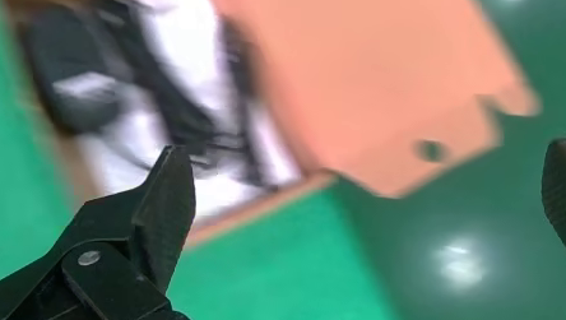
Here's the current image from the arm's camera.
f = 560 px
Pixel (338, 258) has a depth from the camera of 48.3 centimeters.
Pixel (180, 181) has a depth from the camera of 14.1 centimeters.
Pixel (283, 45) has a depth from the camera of 46.6 centimeters.
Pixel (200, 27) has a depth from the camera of 51.8 centimeters.
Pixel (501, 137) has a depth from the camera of 51.9 centimeters.
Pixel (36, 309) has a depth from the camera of 9.9 centimeters.
